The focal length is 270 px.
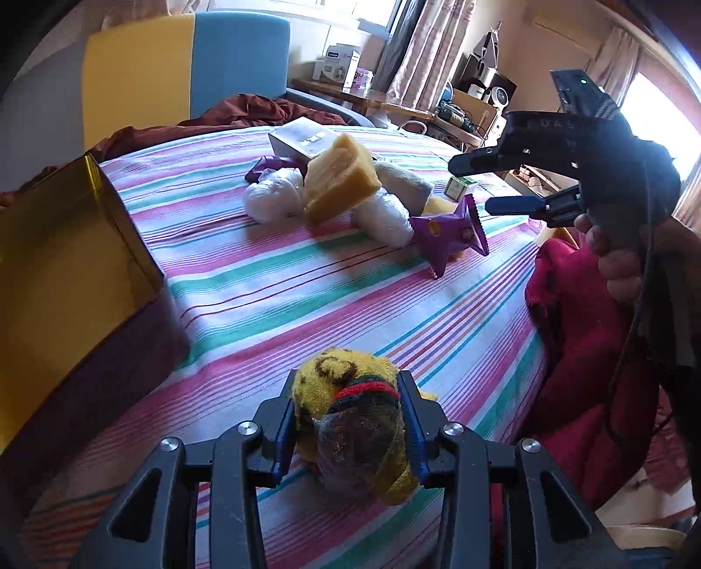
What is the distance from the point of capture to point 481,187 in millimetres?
462

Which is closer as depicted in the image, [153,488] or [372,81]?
[153,488]

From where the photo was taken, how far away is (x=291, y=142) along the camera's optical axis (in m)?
0.242

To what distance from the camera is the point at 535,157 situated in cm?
11.6

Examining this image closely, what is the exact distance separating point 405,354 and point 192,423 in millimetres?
128

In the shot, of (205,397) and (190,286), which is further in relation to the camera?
(190,286)

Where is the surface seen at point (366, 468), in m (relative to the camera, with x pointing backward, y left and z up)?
(-0.090, -0.007, -0.062)

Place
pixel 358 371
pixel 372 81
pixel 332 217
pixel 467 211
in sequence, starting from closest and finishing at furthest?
pixel 358 371 < pixel 467 211 < pixel 332 217 < pixel 372 81

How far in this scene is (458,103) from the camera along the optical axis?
1.547 meters

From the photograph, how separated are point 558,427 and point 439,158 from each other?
1.829ft

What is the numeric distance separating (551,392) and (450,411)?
10.9 cm

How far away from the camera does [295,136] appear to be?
0.806 feet

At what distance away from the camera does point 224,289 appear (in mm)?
158

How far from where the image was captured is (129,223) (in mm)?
105

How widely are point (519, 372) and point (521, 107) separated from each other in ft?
8.839

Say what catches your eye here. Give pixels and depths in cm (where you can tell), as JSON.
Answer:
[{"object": "striped tablecloth", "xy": [263, 280], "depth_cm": 17.2}, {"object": "gold-lined open box", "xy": [66, 263]}]

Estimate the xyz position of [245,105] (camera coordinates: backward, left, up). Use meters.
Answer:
(-0.457, 0.236, 0.460)

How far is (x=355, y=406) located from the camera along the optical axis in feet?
0.307
